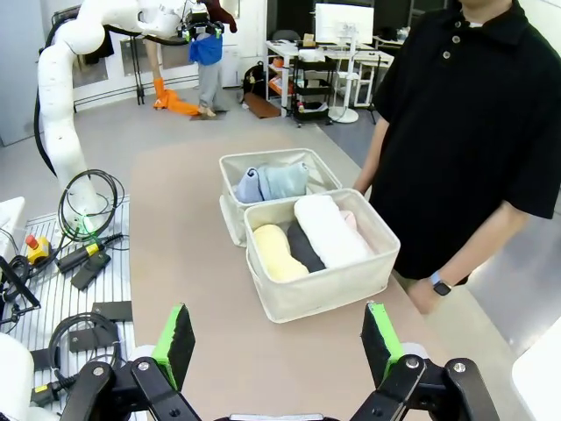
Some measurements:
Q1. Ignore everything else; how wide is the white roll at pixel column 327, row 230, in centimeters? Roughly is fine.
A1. The white roll at pixel column 327, row 230 is roughly 9 cm across.

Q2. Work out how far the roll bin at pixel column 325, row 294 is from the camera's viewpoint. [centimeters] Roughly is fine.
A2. The range from the camera to the roll bin at pixel column 325, row 294 is 60 cm.

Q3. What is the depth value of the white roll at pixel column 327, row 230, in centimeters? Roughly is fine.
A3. From the viewpoint of this photo, the white roll at pixel column 327, row 230 is 66 cm away.

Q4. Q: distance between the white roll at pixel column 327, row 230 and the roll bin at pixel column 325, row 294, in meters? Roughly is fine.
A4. A straight line from the white roll at pixel column 327, row 230 to the roll bin at pixel column 325, row 294 would be 0.13 m long.

